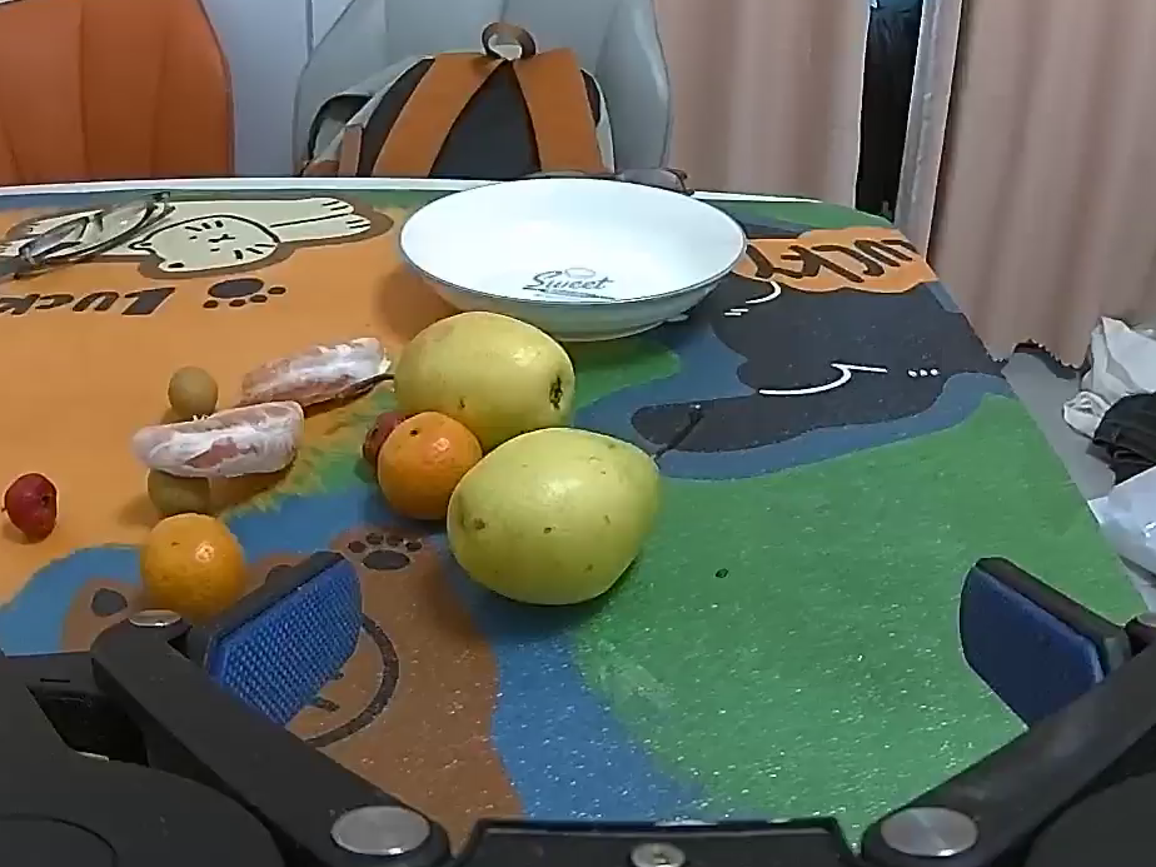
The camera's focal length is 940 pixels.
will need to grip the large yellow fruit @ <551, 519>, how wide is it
6.5 cm
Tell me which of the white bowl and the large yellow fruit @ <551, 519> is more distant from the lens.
the white bowl
